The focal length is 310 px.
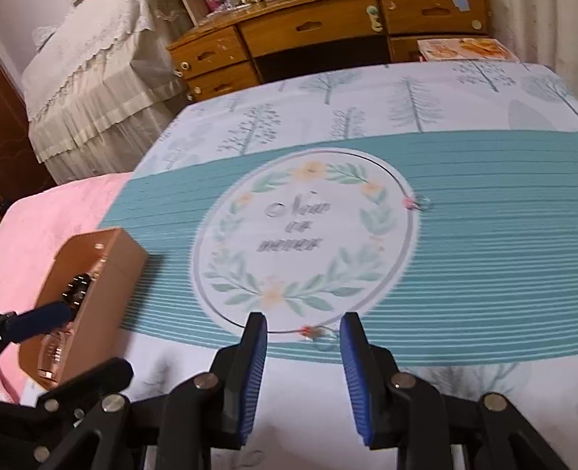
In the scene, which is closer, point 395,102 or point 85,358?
point 85,358

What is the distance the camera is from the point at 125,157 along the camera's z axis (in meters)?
1.460

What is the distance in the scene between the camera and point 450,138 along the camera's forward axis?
0.267 meters

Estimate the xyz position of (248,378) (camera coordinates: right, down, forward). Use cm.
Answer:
(-1.2, 4.1, 8.3)

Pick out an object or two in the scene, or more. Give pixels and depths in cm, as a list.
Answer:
- peach box (108, 282): 25.5 cm

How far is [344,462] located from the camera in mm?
138

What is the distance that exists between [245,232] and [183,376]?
13.5 cm

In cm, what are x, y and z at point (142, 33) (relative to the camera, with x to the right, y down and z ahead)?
(-63.8, -86.1, 102.2)

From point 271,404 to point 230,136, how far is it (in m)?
0.343

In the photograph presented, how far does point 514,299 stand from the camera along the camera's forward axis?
0.158 meters

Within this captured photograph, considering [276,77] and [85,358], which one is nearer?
[85,358]

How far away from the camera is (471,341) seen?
0.155 metres

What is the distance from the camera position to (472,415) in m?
0.062

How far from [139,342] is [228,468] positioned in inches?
5.40

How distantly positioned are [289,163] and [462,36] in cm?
84.6

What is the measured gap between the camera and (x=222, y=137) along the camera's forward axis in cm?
41.8

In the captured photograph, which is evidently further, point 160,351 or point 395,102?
point 395,102

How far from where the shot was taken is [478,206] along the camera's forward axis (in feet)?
0.689
